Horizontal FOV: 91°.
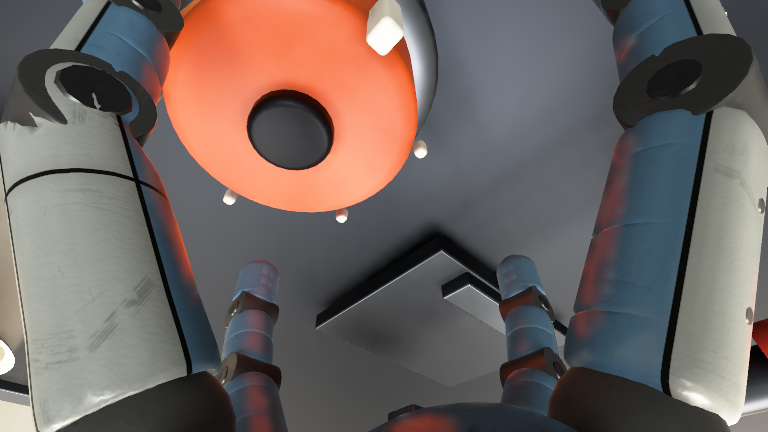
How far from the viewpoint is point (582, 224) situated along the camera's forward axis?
0.859ft

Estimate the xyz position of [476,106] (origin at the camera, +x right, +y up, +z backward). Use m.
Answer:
(0.049, 0.058, -0.200)

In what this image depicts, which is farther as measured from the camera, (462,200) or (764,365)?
(462,200)

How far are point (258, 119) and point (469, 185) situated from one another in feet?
0.471

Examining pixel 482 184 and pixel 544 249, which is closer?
pixel 482 184

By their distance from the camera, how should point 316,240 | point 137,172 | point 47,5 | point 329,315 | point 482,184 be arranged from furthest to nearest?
point 329,315
point 316,240
point 482,184
point 47,5
point 137,172

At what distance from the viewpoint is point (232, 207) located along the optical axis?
0.249 m

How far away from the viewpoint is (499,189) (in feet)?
0.785

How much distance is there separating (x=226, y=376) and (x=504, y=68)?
7.01 inches

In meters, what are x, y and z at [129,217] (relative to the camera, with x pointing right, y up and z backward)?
(-0.034, 0.000, -0.050)

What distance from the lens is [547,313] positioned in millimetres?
152

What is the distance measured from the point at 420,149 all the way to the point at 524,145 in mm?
94

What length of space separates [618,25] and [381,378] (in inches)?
16.88

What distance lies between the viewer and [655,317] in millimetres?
43

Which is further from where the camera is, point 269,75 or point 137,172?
point 269,75

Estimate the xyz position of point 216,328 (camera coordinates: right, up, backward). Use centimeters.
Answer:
(-15.8, -10.6, -35.7)

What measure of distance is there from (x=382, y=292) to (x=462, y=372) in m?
0.160

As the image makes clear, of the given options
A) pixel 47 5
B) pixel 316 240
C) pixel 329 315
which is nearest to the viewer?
pixel 47 5

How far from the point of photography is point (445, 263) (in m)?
0.257

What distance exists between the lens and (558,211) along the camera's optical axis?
25.3 cm

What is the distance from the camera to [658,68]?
61 millimetres

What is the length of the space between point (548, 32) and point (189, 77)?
0.504ft

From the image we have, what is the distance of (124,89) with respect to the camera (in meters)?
0.061
